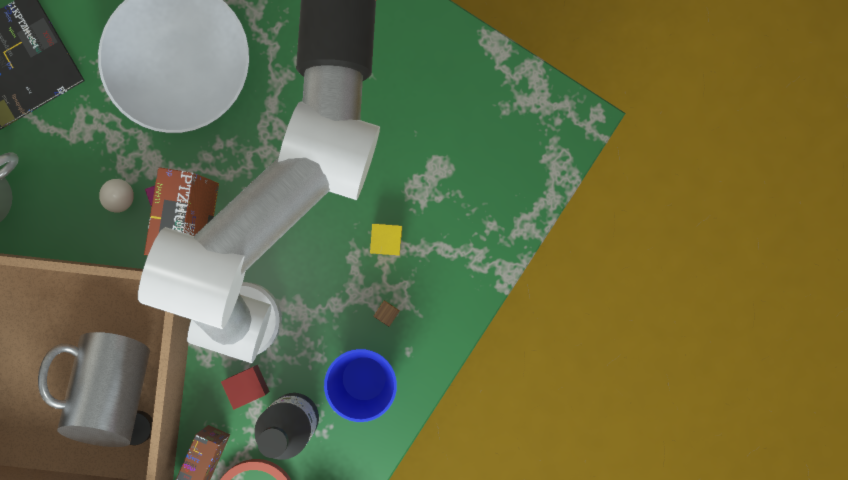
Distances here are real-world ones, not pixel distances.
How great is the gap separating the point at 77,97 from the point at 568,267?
92.9 centimetres

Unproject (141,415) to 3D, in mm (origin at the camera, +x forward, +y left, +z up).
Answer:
(1574, 332, -206)

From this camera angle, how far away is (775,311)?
87.71 inches

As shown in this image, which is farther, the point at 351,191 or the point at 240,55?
the point at 240,55

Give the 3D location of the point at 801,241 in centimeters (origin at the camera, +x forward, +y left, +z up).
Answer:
(223.0, -62.8, -0.2)

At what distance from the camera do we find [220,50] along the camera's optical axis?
1.602 metres

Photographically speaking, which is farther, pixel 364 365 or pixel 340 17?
pixel 364 365

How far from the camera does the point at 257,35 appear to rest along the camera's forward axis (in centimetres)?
160.9

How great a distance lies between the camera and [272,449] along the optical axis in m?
1.369

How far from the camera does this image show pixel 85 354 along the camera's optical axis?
151.9 cm

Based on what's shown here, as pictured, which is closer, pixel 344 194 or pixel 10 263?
pixel 344 194

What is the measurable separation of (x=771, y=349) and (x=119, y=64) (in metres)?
1.199

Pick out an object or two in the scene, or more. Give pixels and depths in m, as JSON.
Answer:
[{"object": "ball", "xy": [116, 195], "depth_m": 1.566}, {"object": "cube", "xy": [386, 313], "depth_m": 1.580}]

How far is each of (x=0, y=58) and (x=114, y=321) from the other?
34.1cm

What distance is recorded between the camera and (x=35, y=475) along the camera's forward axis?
1556 millimetres

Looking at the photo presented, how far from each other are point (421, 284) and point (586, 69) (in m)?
0.767

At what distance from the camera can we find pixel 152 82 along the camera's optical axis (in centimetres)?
160.4

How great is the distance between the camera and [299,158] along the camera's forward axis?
3.788ft
